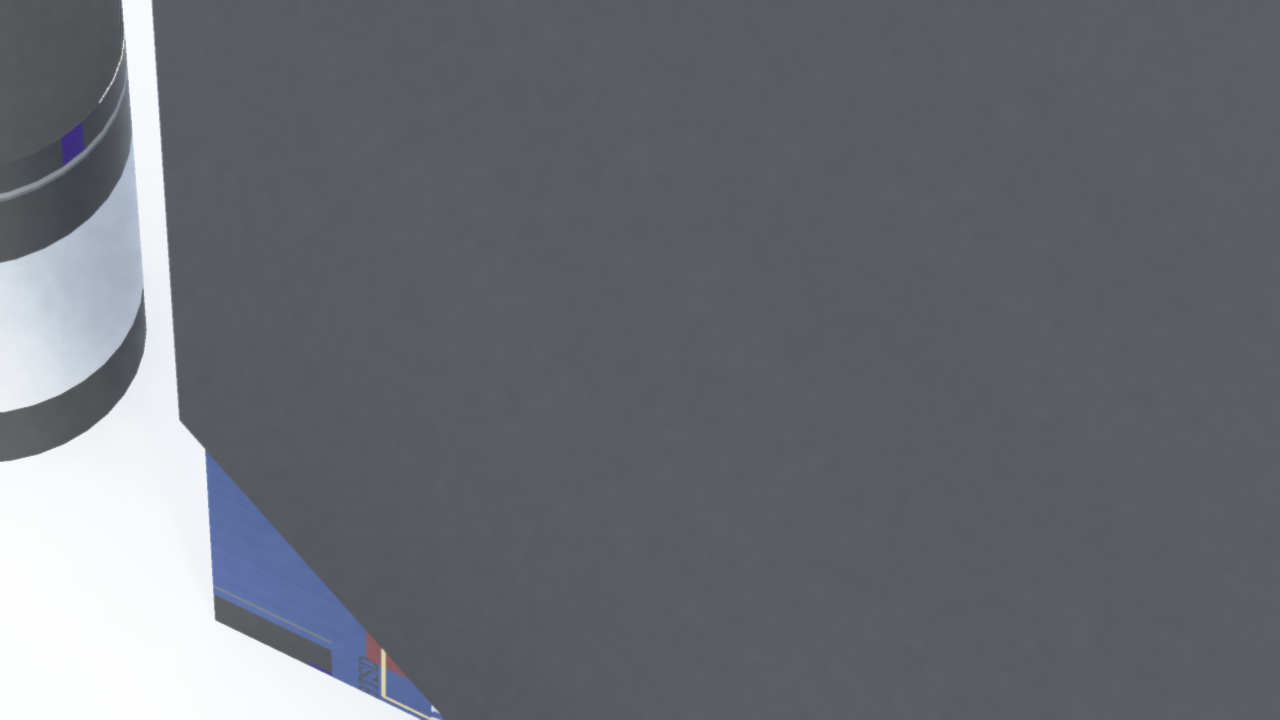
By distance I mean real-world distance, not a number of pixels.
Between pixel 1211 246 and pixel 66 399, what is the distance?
16.17 inches

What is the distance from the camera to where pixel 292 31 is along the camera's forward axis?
0.48 m

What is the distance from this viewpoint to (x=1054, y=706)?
41.9 cm

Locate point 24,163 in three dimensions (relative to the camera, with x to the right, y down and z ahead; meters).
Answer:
(-0.096, -0.031, 0.682)

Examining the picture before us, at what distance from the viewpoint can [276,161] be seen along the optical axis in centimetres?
51.0

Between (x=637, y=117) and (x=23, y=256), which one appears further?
(x=23, y=256)

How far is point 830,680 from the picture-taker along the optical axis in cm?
45.8

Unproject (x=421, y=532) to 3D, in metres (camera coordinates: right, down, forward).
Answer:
(-0.027, 0.021, 0.534)

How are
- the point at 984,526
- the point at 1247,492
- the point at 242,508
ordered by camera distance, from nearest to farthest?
the point at 1247,492
the point at 984,526
the point at 242,508

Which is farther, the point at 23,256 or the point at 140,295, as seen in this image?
the point at 140,295

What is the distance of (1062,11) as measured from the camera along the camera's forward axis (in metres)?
0.35

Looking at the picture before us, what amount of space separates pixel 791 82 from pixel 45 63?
29.3cm

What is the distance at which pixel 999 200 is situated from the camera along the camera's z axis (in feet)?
1.24

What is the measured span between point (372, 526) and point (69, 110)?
0.512 feet

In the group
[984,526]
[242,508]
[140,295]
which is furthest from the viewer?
[140,295]

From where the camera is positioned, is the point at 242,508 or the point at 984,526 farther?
the point at 242,508

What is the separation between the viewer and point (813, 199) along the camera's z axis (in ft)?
1.33

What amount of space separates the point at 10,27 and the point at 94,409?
0.10m

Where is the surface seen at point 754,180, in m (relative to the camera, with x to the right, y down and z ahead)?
(0.011, -0.017, 0.413)

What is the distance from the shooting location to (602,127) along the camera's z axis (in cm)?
43.4

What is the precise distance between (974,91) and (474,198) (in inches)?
4.25

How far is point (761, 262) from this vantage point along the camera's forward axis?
0.42m
